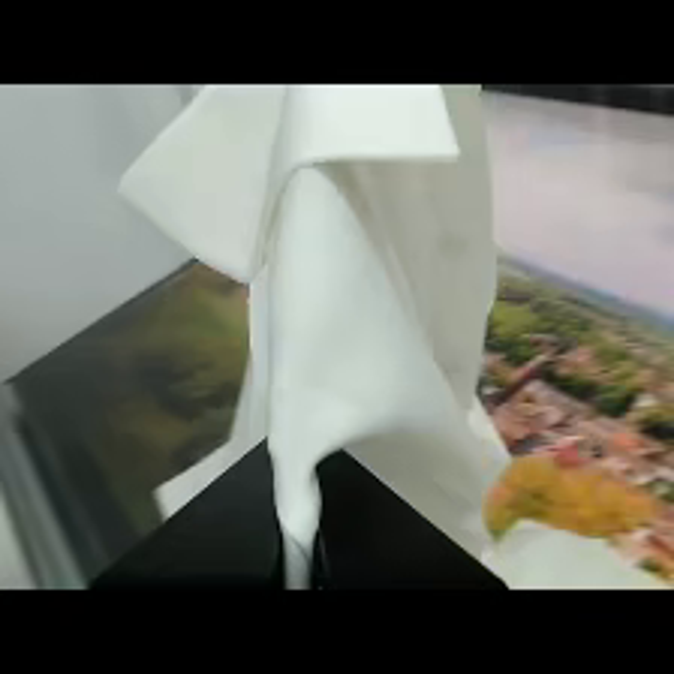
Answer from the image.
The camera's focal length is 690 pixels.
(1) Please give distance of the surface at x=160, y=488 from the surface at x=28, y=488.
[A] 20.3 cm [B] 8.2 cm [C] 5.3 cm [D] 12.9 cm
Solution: A
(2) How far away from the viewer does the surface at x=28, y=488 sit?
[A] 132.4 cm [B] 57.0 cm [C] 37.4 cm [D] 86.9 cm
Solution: D
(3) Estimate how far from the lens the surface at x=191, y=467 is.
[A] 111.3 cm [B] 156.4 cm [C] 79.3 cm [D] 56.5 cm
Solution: C
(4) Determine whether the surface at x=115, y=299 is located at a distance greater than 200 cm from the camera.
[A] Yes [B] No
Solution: B
